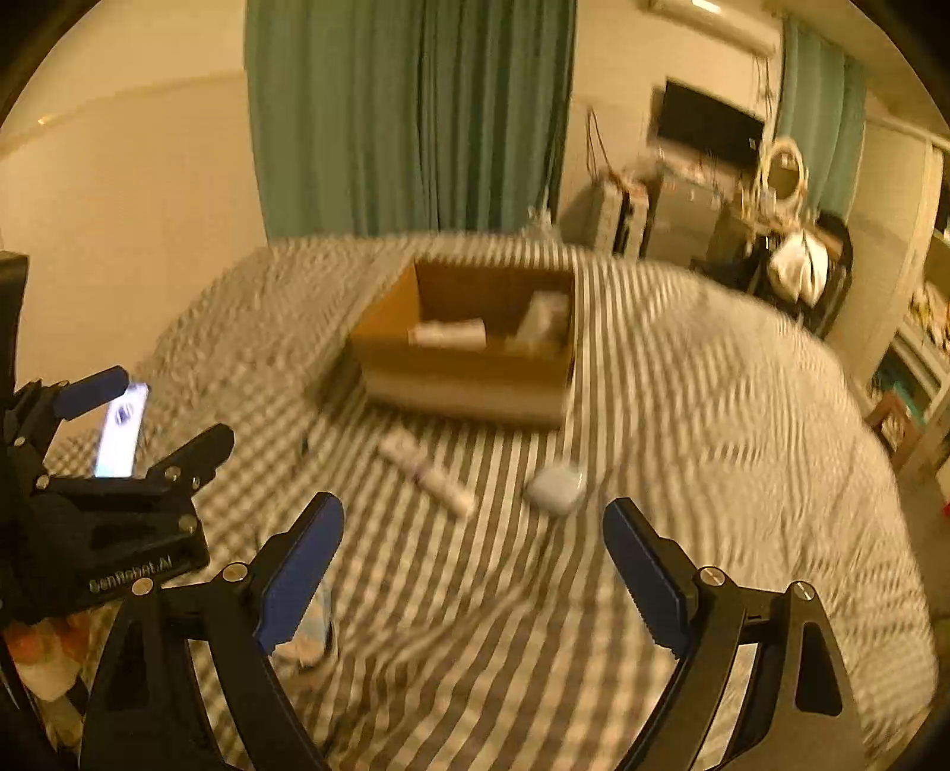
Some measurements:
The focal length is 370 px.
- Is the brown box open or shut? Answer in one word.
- Open
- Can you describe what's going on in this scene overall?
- A black gripper with blue pads reaches over a bed with a striped and checked cover, where a brown box and a few small items are lying. Green curtains hang behind it, and a dark screen is mounted on the wall to the right. A second gripper arm comes in from the left, near a lit phone-like device.
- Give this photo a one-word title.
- Bedroom
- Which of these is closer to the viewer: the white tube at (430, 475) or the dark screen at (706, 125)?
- the white tube
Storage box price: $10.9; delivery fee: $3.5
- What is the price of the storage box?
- The storage box costs $10.9.
